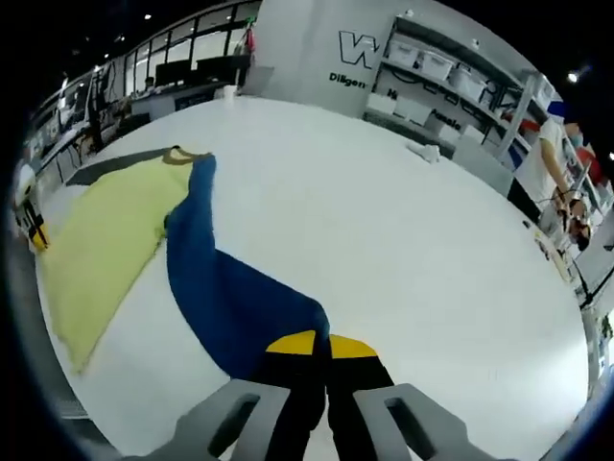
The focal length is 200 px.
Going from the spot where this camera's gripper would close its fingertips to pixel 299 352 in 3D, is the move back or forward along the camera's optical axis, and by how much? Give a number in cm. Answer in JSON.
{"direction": "back", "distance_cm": 4.6}

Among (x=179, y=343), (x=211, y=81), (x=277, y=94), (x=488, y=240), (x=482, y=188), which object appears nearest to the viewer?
(x=179, y=343)

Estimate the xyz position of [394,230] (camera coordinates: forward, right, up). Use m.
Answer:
(0.305, 0.119, 0.016)

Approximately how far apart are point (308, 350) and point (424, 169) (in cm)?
64.2

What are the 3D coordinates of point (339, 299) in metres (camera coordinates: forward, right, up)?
(0.207, 0.021, -0.062)

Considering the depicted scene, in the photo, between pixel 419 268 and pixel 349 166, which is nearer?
pixel 419 268

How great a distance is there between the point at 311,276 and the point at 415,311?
13.2 centimetres

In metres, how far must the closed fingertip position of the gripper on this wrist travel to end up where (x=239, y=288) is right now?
0.090

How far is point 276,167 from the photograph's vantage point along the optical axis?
361mm

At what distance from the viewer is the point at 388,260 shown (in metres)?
0.258

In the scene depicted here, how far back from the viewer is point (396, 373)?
15.8cm

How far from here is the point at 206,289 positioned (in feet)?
0.541

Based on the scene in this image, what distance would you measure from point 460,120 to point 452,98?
30.1 cm

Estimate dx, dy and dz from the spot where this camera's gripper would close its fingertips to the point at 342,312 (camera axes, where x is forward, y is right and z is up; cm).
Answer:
(6.9, 1.3, -1.8)

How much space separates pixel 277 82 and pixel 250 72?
0.384 m

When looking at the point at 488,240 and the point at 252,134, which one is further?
the point at 252,134

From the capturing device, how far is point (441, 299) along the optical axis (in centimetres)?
23.0

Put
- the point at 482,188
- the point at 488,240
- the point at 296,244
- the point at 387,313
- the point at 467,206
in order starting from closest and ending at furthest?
the point at 387,313
the point at 296,244
the point at 488,240
the point at 467,206
the point at 482,188

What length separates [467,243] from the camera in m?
0.334

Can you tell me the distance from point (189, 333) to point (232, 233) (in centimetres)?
13.1

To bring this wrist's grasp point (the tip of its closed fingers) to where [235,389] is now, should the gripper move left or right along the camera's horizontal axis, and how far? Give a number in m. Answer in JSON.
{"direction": "left", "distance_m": 0.041}

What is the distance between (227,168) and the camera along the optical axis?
13.12 inches

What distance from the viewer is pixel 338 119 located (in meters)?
0.744

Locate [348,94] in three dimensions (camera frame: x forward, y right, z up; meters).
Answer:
(2.023, 0.367, 1.805)

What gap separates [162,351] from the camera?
0.408 ft

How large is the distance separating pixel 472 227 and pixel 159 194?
642 millimetres

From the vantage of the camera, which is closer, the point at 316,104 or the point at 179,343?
the point at 179,343
